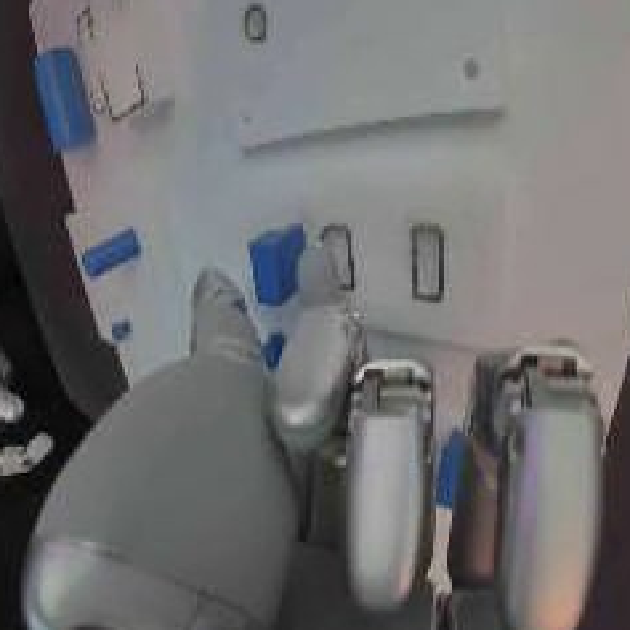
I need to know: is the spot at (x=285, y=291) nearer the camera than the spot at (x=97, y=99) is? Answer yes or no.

Yes

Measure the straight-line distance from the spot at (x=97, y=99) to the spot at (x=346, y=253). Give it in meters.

Somewhere around 0.185 m.

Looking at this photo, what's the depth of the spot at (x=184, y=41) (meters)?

Around 0.148 m.

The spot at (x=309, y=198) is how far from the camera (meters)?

I'd say 0.147 m.

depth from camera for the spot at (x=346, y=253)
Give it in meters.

0.146 m, roughly.

